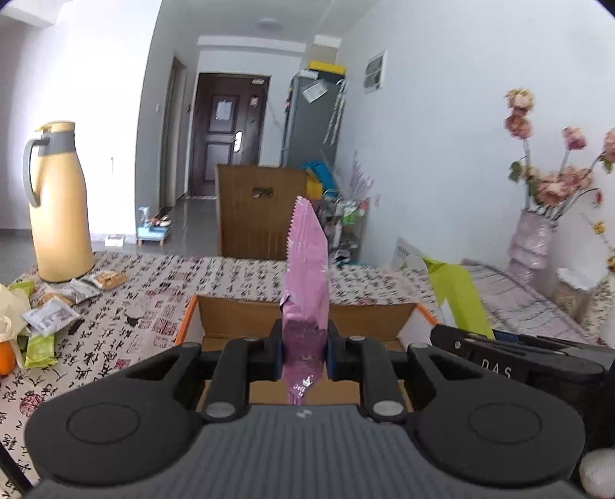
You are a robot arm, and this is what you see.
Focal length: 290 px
The surface at 346,92 has a depth from the camera of 261 cm.
Ranking the surface at 283,64 and the surface at 544,218 by depth, the farther comes out as the surface at 283,64.
The surface at 331,132 is at a depth of 284 cm.
The camera is separated from the surface at 85,342 by 30 cm.
Comparing how far the surface at 234,40 and the surface at 211,359 are from the camera, the farther is the surface at 234,40.
Between the surface at 211,359 and the surface at 544,218, the distance is 82 cm.
